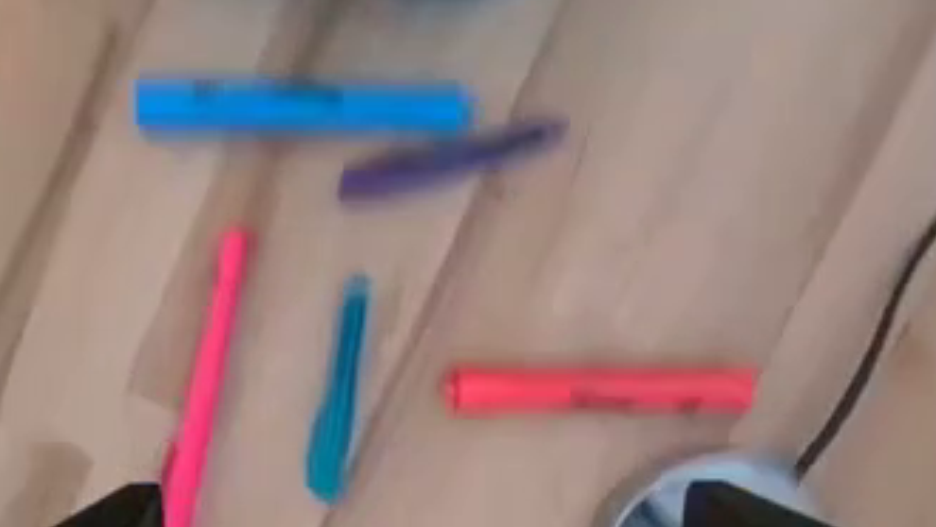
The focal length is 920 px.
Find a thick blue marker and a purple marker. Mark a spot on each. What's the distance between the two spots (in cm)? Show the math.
Thick blue marker: pixel (188, 106), depth ≈ 32.3 cm
Purple marker: pixel (395, 174), depth ≈ 34.4 cm
Difference across the image ≈ 7.6 cm
Depth difference = 34.4 − 32.3 = 2.1 cm
Total distance = √(difference across the image² + depth difference²) = √(7.6² + 2.1²) = 7.9 cm
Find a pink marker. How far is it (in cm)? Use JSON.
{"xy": [182, 477], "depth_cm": 35.6}
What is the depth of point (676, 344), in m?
0.37
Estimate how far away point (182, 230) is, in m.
0.35
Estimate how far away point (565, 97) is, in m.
0.35
